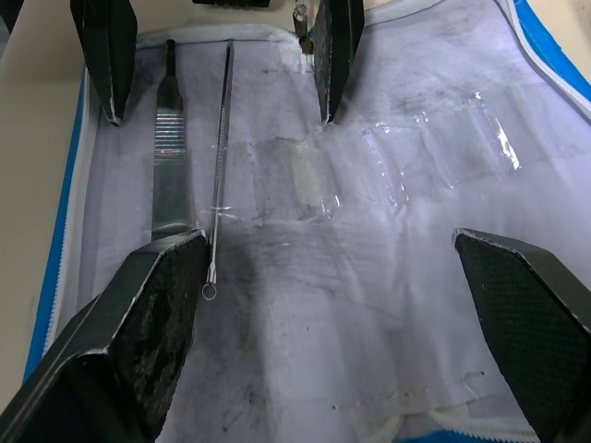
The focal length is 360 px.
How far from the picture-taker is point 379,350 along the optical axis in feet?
0.315

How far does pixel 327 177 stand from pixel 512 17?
11.5cm

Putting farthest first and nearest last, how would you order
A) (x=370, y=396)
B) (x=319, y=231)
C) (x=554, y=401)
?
(x=319, y=231) > (x=370, y=396) > (x=554, y=401)

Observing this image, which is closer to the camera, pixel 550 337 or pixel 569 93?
pixel 550 337

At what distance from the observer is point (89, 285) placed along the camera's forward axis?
0.100 m

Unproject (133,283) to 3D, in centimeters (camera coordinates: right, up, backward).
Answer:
(-2.9, -1.2, -6.5)

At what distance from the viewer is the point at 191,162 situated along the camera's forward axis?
0.122 meters

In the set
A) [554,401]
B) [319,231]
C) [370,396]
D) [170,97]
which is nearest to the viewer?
[554,401]

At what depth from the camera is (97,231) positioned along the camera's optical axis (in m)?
0.108

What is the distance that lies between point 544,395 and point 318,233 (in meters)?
0.066

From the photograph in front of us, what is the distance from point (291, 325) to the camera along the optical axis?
98 millimetres

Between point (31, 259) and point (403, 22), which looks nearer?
point (31, 259)

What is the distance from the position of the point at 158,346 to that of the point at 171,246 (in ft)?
0.069

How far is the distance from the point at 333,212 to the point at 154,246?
5.6 cm

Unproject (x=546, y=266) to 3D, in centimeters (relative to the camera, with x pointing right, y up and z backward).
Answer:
(4.8, -0.9, -6.9)

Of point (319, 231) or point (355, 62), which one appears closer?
point (319, 231)

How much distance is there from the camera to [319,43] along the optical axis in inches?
5.40

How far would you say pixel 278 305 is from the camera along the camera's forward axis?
0.100 meters

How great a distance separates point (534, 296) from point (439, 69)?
0.101 metres

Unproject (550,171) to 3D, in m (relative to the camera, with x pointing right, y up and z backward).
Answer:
(0.081, 0.015, -0.114)

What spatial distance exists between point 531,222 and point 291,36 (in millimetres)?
117

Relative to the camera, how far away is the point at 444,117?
4.93 inches

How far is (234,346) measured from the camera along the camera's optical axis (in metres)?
0.094
